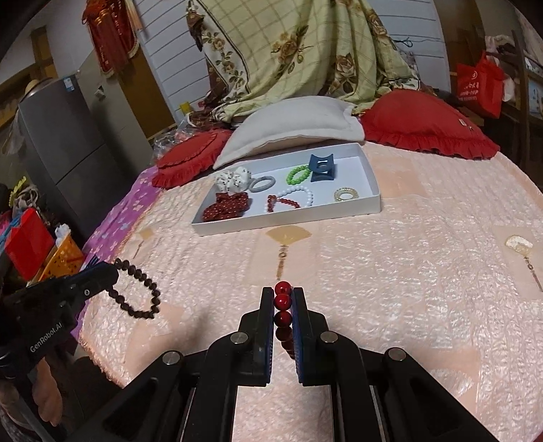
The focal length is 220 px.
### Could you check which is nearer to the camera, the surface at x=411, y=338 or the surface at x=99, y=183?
The surface at x=411, y=338.

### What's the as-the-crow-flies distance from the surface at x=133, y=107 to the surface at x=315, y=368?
1.86 m.

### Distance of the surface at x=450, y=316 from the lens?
0.16 m.

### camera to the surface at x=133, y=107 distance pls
1.27 m.

